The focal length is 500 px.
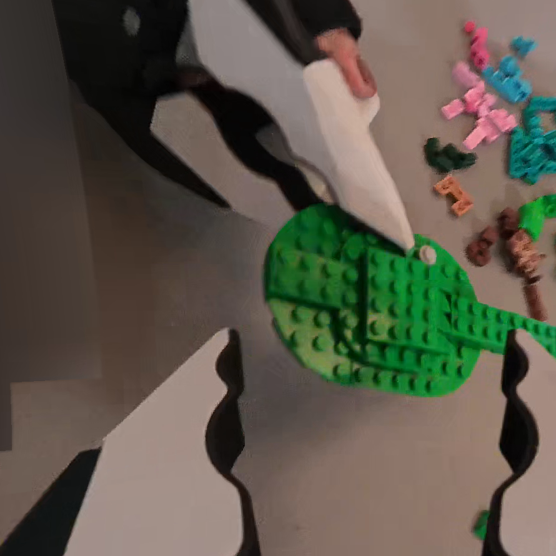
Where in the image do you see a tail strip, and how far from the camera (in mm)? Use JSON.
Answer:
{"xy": [522, 340], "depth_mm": 112}

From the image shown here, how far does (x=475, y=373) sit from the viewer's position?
26.7 centimetres

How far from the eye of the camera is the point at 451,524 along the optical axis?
22.7cm

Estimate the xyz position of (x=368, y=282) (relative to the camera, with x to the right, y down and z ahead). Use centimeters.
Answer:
(3.1, 0.3, 16.6)

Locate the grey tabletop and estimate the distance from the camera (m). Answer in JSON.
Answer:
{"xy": [358, 488], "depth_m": 0.226}

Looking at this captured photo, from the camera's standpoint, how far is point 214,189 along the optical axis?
0.208 m

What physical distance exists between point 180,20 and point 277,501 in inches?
7.38

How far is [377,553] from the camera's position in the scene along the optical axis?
215mm

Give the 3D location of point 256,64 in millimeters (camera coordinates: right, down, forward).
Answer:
(-3, -62, 174)

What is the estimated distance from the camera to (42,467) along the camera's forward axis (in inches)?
8.14

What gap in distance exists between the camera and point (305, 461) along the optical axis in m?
0.227

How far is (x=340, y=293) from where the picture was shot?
166 mm

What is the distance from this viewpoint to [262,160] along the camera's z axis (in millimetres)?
198
